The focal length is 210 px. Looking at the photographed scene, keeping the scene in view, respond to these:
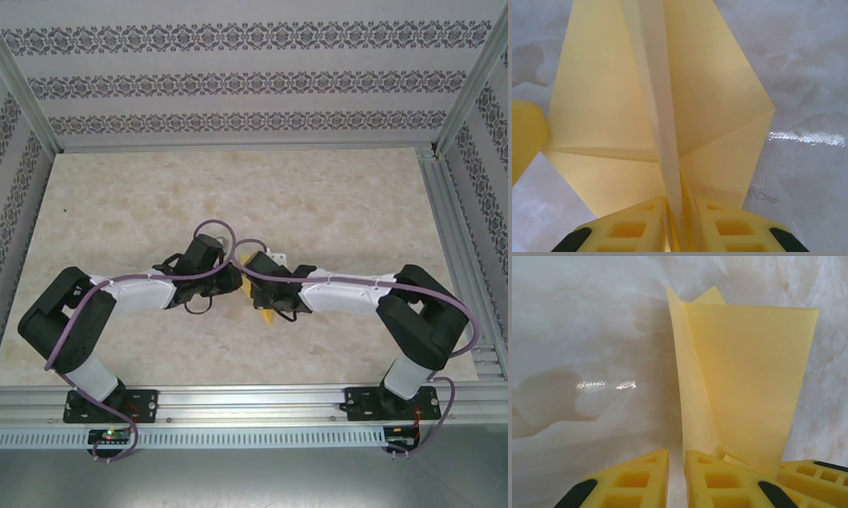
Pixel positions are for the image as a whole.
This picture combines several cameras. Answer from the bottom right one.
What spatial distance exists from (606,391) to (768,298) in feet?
0.52

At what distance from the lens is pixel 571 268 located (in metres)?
0.10

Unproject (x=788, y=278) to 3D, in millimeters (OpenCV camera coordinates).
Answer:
(109, -102, 198)

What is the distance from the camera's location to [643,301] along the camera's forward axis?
0.381 ft

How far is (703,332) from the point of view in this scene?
4.66 inches

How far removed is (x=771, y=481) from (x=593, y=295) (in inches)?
4.30

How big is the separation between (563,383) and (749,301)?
14.8 centimetres

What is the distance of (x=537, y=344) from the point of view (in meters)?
0.09

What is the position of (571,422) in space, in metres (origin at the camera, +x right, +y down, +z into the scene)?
(-0.049, 0.018, 0.097)

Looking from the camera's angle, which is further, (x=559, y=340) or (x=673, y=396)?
(x=673, y=396)

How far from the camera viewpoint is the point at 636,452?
0.11 m

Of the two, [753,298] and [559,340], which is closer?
[559,340]

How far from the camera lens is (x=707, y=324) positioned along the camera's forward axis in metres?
0.12

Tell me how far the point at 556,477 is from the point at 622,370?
59 mm

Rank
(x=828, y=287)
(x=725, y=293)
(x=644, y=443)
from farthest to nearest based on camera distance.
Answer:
(x=828, y=287)
(x=725, y=293)
(x=644, y=443)

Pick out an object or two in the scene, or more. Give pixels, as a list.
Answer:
- plane [748, 376]

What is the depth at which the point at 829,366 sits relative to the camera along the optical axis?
0.808ft

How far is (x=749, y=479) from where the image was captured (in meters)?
0.06
